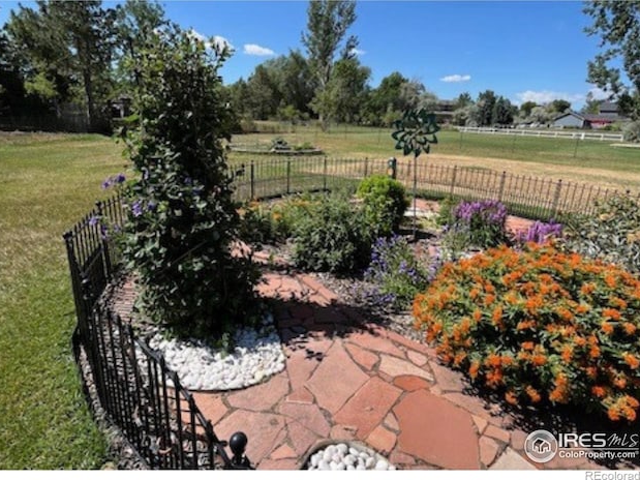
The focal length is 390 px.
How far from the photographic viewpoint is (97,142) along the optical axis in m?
22.9

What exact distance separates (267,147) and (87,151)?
27.2 ft

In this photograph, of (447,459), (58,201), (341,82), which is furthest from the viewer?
(341,82)

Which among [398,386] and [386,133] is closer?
[398,386]

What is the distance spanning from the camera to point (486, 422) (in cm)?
253

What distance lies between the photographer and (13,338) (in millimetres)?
3383

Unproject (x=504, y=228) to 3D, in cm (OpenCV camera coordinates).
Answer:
(278, -18, 595)

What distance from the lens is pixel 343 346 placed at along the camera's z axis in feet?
10.9

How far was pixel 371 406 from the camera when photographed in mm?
2646

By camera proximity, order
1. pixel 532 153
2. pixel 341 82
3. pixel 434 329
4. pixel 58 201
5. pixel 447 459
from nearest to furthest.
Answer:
pixel 447 459, pixel 434 329, pixel 58 201, pixel 532 153, pixel 341 82

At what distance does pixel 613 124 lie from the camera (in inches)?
2250

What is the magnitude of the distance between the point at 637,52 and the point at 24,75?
42264 millimetres

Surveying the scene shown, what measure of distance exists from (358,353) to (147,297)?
1814 millimetres

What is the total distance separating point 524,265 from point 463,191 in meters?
8.20

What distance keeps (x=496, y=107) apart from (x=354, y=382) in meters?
73.0

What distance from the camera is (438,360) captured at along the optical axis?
3157mm

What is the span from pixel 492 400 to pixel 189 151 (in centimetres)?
288

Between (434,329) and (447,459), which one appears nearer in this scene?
(447,459)

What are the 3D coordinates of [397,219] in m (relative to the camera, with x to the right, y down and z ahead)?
(1.28, -0.34, 6.52)

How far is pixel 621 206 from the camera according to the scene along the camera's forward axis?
4729 millimetres

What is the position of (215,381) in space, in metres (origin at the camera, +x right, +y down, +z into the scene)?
(-0.75, 1.02, 2.85)

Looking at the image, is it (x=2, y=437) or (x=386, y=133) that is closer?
(x=2, y=437)

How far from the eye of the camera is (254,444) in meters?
2.32
